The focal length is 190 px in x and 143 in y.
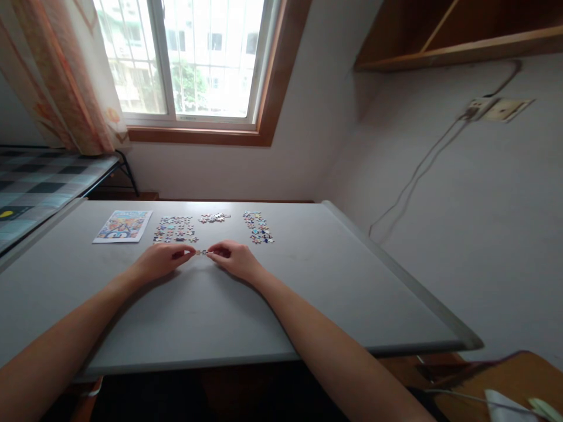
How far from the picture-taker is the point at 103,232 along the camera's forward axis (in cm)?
35.6

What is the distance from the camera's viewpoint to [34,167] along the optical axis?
0.60 metres

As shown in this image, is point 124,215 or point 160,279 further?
point 124,215

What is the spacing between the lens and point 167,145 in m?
1.03

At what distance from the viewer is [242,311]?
0.31 metres

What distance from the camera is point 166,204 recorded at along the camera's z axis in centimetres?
51.0

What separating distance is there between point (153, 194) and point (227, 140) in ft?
2.50

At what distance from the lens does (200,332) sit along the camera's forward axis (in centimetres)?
25.5

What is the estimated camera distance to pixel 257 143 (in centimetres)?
122.0

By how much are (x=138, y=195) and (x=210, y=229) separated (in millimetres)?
1123

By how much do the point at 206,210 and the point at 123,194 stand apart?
0.98 m

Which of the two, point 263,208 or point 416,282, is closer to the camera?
point 416,282

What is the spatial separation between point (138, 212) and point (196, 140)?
89.8 centimetres

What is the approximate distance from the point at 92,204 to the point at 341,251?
2.360ft

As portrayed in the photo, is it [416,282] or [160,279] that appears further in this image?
[416,282]

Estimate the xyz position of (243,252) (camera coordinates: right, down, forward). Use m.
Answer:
(-0.071, 0.104, 0.343)

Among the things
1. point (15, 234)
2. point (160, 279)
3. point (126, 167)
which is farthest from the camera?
point (126, 167)

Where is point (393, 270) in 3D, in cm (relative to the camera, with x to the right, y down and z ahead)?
(23.2, 17.2, 49.4)

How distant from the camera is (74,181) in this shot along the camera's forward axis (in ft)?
2.02

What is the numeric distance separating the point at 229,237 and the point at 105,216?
0.35 m

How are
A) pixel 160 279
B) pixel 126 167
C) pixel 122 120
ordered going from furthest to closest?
pixel 126 167 > pixel 122 120 > pixel 160 279

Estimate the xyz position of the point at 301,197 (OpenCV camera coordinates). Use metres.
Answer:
(0.151, -0.150, 1.629)

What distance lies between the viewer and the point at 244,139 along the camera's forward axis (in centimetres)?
117.9
